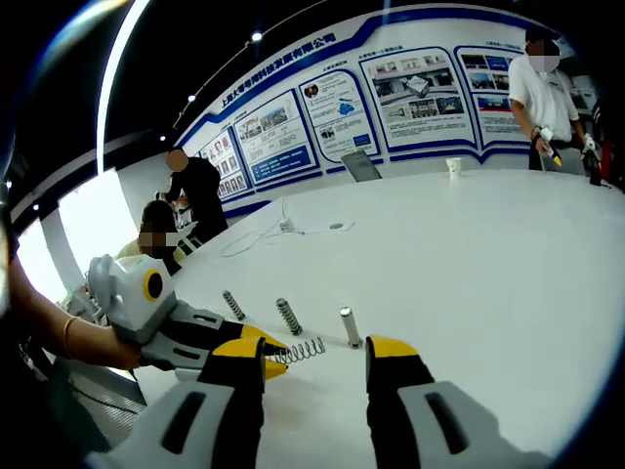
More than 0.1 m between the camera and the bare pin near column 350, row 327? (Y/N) Y
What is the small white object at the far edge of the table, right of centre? A cup
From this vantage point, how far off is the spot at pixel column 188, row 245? The depth is 1.99 m.
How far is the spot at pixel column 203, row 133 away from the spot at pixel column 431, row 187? Roughly 3.78 m in a straight line.
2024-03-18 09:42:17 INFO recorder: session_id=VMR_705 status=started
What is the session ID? VMR_705
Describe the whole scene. Grippers with yellow tips are working over a white table, and one holds a metal spring near some small upright posts. People are around the table, and blue-and-white display panels cover the wall behind it.
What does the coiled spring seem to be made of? It seems to be made of metal wire.
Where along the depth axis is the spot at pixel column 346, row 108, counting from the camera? 1.85 m.
